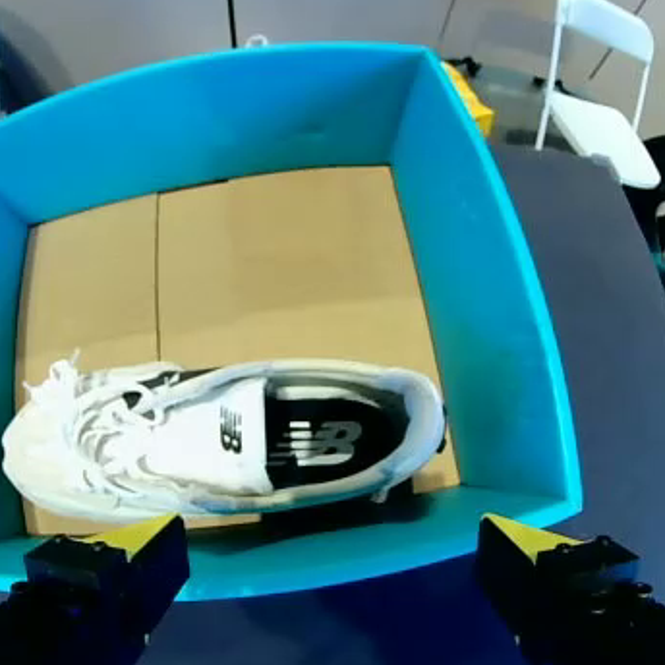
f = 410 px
1. Does the shoe at (260, 437) fit in 3 cm of space side to side?
no
2. Guess how far the shoe at (260, 437) is from the lens.
17.6 cm
3. Depth reading at the white tongue?
18.1 cm
